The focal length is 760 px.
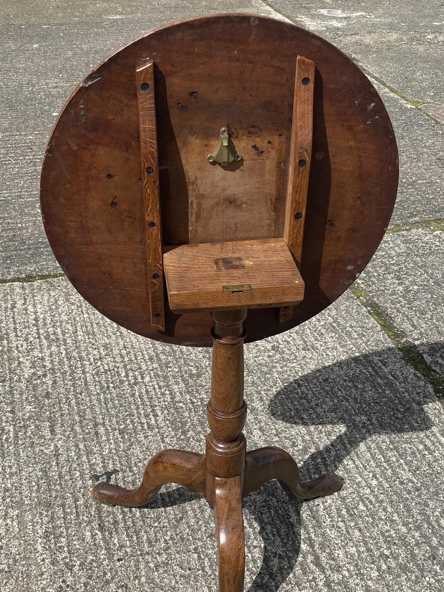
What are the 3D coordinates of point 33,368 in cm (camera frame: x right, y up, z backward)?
(-73, -28, -294)

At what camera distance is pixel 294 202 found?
1750 millimetres

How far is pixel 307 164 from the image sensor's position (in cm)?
170

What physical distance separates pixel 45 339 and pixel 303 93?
182cm

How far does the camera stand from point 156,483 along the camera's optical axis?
2.27 meters

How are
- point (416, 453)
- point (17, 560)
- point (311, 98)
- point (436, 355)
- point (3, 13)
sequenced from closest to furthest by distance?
point (311, 98), point (17, 560), point (416, 453), point (436, 355), point (3, 13)

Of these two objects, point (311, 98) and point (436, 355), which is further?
point (436, 355)

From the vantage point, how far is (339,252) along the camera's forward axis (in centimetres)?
195

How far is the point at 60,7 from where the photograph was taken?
25.7 ft

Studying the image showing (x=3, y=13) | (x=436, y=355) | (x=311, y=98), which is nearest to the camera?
(x=311, y=98)

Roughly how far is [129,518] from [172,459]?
27cm

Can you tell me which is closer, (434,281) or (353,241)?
(353,241)

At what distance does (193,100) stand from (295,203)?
0.33 metres

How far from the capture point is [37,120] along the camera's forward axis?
5.17 meters

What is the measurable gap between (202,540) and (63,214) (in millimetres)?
1093

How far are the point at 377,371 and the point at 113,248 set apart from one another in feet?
4.88

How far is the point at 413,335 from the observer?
10.4ft

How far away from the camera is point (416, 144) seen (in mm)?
4853

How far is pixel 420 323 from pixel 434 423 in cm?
62

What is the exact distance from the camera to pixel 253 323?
6.73 feet

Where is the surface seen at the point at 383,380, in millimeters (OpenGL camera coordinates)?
(621, -325, -2922)

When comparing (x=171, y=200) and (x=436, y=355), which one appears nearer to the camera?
(x=171, y=200)

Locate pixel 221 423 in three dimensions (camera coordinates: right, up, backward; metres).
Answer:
(0.00, -0.34, -2.03)
